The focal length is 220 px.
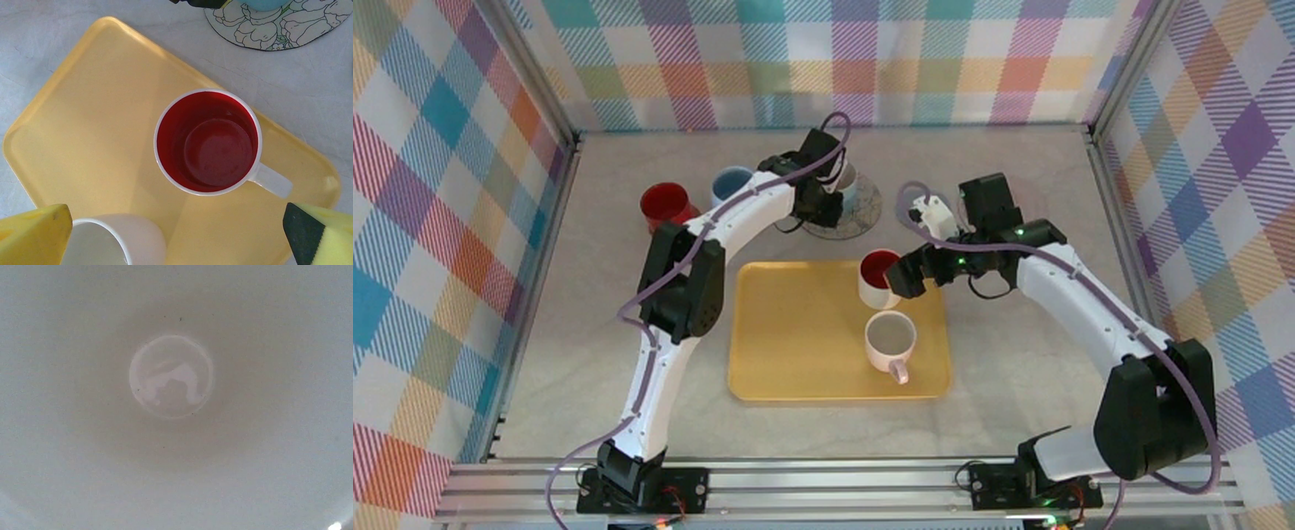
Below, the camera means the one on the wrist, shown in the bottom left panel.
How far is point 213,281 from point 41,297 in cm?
10.9

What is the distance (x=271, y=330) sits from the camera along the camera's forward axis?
0.463 ft

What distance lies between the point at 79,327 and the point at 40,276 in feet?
0.117

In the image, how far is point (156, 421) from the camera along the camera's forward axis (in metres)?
0.151

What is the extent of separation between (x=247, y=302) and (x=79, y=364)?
12.0 cm

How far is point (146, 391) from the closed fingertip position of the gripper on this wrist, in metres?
0.073

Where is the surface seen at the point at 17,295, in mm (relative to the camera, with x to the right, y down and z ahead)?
(-95, -62, 130)

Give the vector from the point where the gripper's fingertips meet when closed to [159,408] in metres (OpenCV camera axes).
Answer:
(-0.010, -0.028, 0.058)

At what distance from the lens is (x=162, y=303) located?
5.76 inches

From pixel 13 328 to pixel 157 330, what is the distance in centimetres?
9.0

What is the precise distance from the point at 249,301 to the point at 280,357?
42 millimetres

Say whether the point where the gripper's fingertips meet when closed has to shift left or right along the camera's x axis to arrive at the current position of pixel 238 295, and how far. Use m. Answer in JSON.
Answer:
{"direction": "right", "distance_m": 0.042}

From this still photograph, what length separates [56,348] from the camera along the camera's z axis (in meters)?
0.143

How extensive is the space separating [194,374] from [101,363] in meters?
0.065

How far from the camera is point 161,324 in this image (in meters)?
0.151

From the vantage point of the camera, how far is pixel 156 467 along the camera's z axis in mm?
138

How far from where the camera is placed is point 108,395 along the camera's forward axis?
5.93 inches

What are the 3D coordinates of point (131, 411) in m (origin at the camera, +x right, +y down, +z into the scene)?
(-0.029, 0.009, 0.151)

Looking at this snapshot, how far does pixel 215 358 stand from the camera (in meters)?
0.150

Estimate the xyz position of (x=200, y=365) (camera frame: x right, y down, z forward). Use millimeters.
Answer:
(19, -22, 150)

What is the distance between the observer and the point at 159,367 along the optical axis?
150 mm
